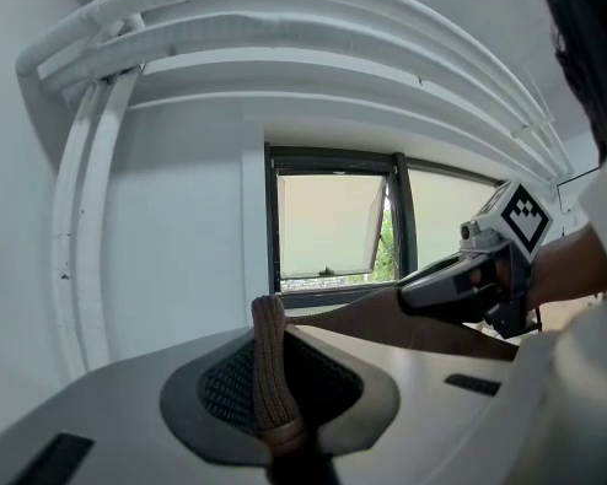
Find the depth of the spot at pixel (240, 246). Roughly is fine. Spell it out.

Seventy-one centimetres.

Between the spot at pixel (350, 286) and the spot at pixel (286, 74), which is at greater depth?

The spot at pixel (350, 286).

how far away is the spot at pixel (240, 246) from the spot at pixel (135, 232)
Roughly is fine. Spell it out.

Forty-eight centimetres.

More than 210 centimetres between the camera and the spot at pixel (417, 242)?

No.

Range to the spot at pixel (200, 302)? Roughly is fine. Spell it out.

Sixty-seven centimetres.

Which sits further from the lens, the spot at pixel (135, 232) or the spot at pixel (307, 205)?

The spot at pixel (307, 205).

